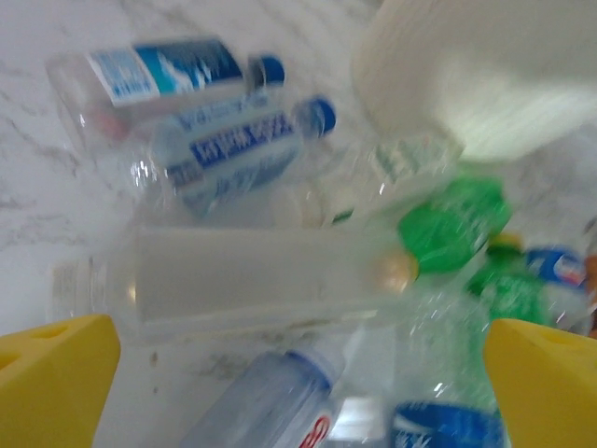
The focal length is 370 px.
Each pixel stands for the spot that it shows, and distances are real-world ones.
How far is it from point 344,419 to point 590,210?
52.9 centimetres

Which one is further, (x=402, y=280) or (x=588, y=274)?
(x=588, y=274)

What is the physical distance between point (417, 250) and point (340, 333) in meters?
0.08

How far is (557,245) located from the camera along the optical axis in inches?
17.53

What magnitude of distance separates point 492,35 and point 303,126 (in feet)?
0.51

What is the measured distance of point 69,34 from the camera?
0.27m

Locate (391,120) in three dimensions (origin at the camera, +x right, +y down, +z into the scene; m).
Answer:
(0.094, -0.101, 0.364)

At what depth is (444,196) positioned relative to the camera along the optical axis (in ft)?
0.99

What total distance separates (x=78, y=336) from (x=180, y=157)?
0.448 feet

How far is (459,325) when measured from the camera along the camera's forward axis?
0.829 feet

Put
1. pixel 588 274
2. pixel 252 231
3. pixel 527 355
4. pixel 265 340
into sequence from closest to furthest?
pixel 527 355, pixel 265 340, pixel 252 231, pixel 588 274

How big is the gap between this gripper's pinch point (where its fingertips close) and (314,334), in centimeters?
16.6

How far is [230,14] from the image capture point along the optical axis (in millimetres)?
356

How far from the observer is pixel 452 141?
1.128 ft

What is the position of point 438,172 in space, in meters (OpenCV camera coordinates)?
(0.117, -0.041, 0.301)

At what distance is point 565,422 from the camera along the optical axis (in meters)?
0.07

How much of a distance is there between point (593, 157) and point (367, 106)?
0.49 metres

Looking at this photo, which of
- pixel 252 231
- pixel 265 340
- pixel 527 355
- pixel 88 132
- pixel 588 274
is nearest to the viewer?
pixel 527 355

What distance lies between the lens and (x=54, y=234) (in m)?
0.21

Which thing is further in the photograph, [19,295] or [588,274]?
[588,274]

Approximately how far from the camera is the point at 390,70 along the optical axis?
1.130 feet

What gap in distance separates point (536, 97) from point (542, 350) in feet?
0.93

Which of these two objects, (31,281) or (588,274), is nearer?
(31,281)

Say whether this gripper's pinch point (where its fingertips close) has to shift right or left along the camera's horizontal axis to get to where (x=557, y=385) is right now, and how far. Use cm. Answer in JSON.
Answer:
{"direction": "right", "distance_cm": 4.9}

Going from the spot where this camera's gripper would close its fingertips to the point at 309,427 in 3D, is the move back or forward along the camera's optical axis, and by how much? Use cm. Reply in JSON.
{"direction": "forward", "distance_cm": 8.1}

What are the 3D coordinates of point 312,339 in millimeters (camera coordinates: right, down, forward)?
(10, 80, 250)

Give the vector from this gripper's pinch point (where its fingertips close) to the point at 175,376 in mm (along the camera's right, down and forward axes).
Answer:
(-69, 57, 109)
